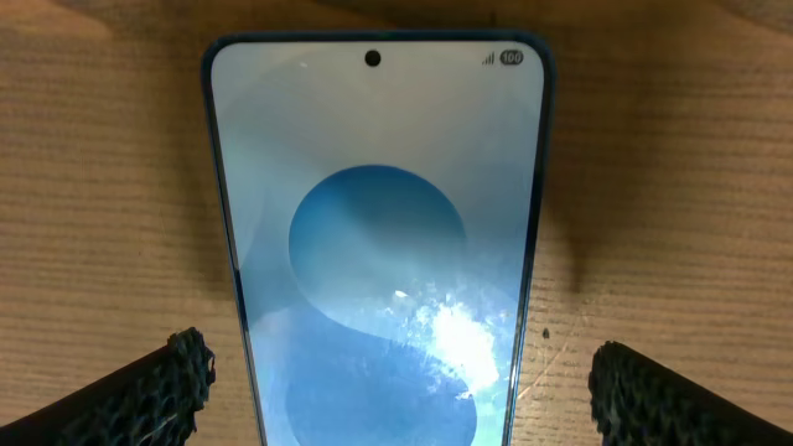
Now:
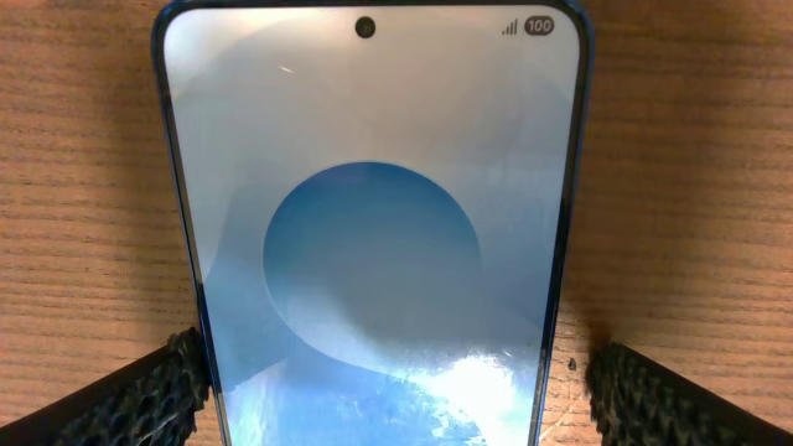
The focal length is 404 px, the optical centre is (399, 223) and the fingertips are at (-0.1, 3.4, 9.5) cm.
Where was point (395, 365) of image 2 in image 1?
[397, 332]
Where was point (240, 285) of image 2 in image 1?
[270, 268]
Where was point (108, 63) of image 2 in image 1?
[162, 84]
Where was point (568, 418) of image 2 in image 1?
[543, 379]
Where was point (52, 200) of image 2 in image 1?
[112, 195]
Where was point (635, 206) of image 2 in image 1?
[596, 201]
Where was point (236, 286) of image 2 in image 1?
[266, 270]
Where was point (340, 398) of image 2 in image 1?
[349, 359]
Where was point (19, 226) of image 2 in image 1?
[84, 216]
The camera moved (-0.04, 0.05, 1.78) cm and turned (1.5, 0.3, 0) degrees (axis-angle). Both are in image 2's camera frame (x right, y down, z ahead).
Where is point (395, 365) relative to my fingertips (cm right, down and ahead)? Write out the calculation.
Match in image 1: (397, 332)
Lens distortion: small
Corrected for the turn = (397, 332) rotated by (-1.5, -0.3, 0) degrees = (395, 343)
Disparity in y = 343 − 365 = -22 px
Pixels from centre = 343 − 223 = 120 px
Depth = (focal length × move down − pixels from centre × move ahead) ÷ disparity = (404 × 0.05 − 120 × 1.78) ÷ (-22) = (20.2 − 213.6) ÷ (-22) = -193.4 ÷ (-22) = 8.8 cm
Right of the camera = (x − centre x) × depth ÷ focal length = (395 − 399) × 8.8 ÷ 404 = -0.1 cm
Down from the camera = (y − centre y) × depth ÷ focal length = (365 − 223) × 8.8 ÷ 404 = 3.1 cm
Offset = (right, down, depth) − fingertips = (-0.1, 3.1, 8.8) − (-0.1, 3.4, 9.5) = (0.0, -0.3, -0.7) cm
Would closing now pinch that exact spot? yes
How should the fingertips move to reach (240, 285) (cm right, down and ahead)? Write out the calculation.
Match in image 1: (270, 268)
Lens distortion: small
Corrected for the turn = (270, 268) rotated by (-1.5, -0.3, 0) degrees = (267, 279)
Disparity in x = 267 − 240 = 27 px
Pixels from centre = 267 − 399 = -132 px
Depth = (focal length × move right − pixels from centre × move ahead) ÷ disparity = (404 × (-0.04) − (-132) × 1.78) ÷ 27 = (-16.16 − (-234.96)) ÷ 27 = 218.8 ÷ 27 = 8.1 cm
Right of the camera = (x − centre x) × depth ÷ focal length = (240 − 399) × 8.1 ÷ 404 = -3.2 cm
Down from the camera = (y − centre y) × depth ÷ focal length = (285 − 223) × 8.1 ÷ 404 = 1.2 cm
Offset = (right, down, depth) − fingertips = (-3.2, 1.2, 8.1) − (-0.1, 3.4, 9.5) = (-3.1, -2.2, -1.4) cm
Would closing now pinch that exact spot? no
